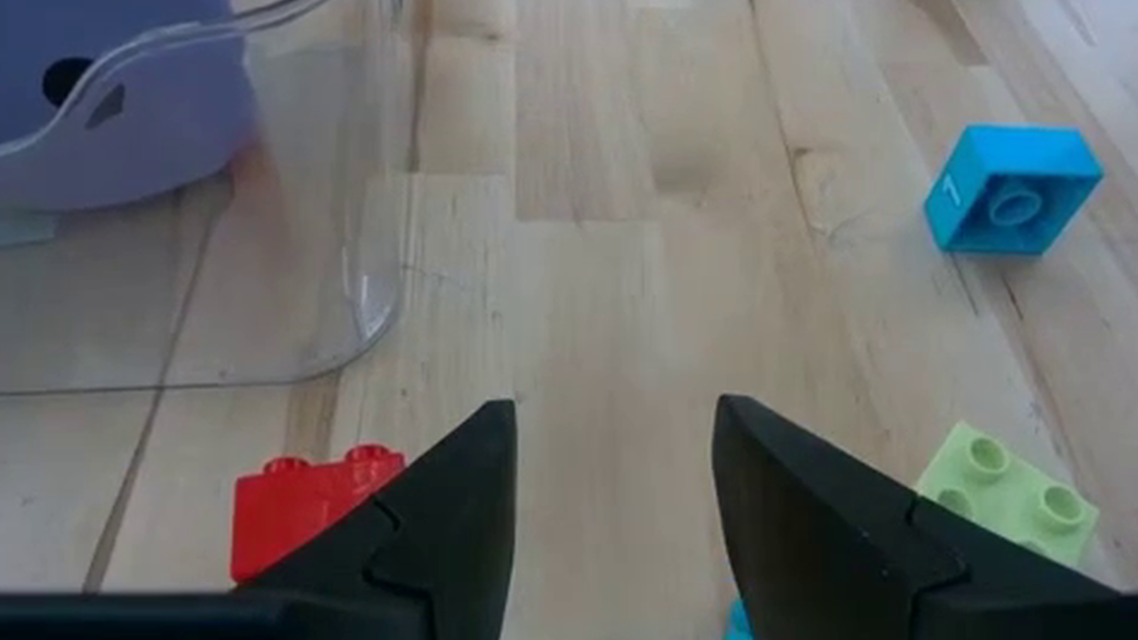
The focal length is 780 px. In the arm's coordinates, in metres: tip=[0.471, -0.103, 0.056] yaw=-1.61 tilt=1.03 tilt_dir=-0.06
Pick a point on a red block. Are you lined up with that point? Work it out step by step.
Red block: at (295, 497)
Where the gripper would land if lowered straight down: (585, 594)
Error right in the image ≈ -0.055 m
Error up in the image ≈ 0.007 m
Image right, in the arm's axes = (cos(yaw), sin(yaw)) = (cos(-1.61), sin(-1.61)) = (-0.039, -0.999)
Image up, in the arm's axes = (-sin(yaw), cos(yaw)) = (0.999, -0.039)
Move = error right * image right + error up * image up = -0.055 * (-0.039, -0.999) + 0.007 * (0.999, -0.039) = (0.009, 0.055) m
New position = tip + move = (0.471, -0.103) + (0.009, 0.055) = (0.480, -0.048) m
Length of the move = sqrt(0.009^2 + 0.055^2) = 0.056 m
Lined up (within 0.02 m)? 0.056 >= 0.02, so no
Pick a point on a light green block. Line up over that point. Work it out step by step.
Light green block: at (978, 480)
Where the gripper would land if lowered straight down: (585, 594)
Error right in the image ≈ 0.081 m
Error up in the image ≈ 0.017 m
Image right, in the arm's axes = (cos(yaw), sin(yaw)) = (cos(-1.61), sin(-1.61)) = (-0.039, -0.999)
Image up, in the arm's axes = (-sin(yaw), cos(yaw)) = (0.999, -0.039)
Move = error right * image right + error up * image up = 0.081 * (-0.039, -0.999) + 0.017 * (0.999, -0.039) = (0.014, -0.082) m
New position = tip + move = (0.471, -0.103) + (0.014, -0.082) = (0.485, -0.185) m
Length of the move = sqrt(0.014^2 + (-0.082)^2) = 0.083 m
Lined up to begin with (within 0.02 m)? 0.083 >= 0.02, so no
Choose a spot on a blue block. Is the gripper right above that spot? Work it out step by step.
Blue block: at (1019, 176)
Where the gripper would land if lowered straight down: (585, 594)
Error right in the image ≈ 0.117 m
Error up in the image ≈ 0.101 m
Image right, in the arm's axes = (cos(yaw), sin(yaw)) = (cos(-1.61), sin(-1.61)) = (-0.039, -0.999)
Image up, in the arm's axes = (-sin(yaw), cos(yaw)) = (0.999, -0.039)
Move = error right * image right + error up * image up = 0.117 * (-0.039, -0.999) + 0.101 * (0.999, -0.039) = (0.096, -0.121) m
New position = tip + move = (0.471, -0.103) + (0.096, -0.121) = (0.567, -0.224) m
Length of the move = sqrt(0.096^2 + (-0.121)^2) = 0.154 m
Lined up (within 0.02 m)? 0.154 >= 0.02, so no
